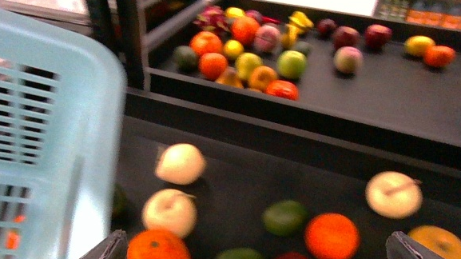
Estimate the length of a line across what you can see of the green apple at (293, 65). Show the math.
Real size ≈ 8.6 cm
Endpoints: (276, 65), (306, 65)
Size in the image = 306 - 276 = 30 px
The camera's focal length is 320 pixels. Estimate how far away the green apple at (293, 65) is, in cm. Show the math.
Depth = focal length · real size / size in the image = 320 · 8.6 / 30 = 91.7 cm
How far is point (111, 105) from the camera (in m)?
0.23
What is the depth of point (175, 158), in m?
0.62
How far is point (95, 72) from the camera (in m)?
0.24
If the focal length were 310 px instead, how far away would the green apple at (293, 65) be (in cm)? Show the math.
Depth = focal length · real size / size in the image = 310 · 8.6 / 30 = 88.9 cm
